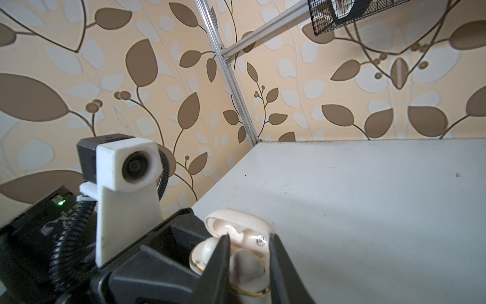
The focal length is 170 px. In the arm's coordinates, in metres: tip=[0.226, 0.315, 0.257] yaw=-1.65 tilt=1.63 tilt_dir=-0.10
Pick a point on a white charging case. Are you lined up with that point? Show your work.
White charging case: pixel (228, 226)
Spot straight below the gripper: (249, 249)
Offset right in the picture ≈ -0.012 m
Offset up in the picture ≈ 0.016 m
Picture right, in the arm's axes = (cos(yaw), sin(yaw)) = (cos(-1.65), sin(-1.65)) = (-0.079, -0.997)
Picture up, in the arm's axes = (-sin(yaw), cos(yaw)) = (0.997, -0.079)
Move = offset right * picture right + offset up * picture up = -0.012 * (-0.079, -0.997) + 0.016 * (0.997, -0.079) = (0.017, 0.011) m
Goal = tip + move = (0.226, 0.315) + (0.017, 0.011) = (0.243, 0.326) m
Distance to move = sqrt(0.017^2 + 0.011^2) = 0.02025 m
Lined up (within 0.02 m)? 0.02025 >= 0.02, so no
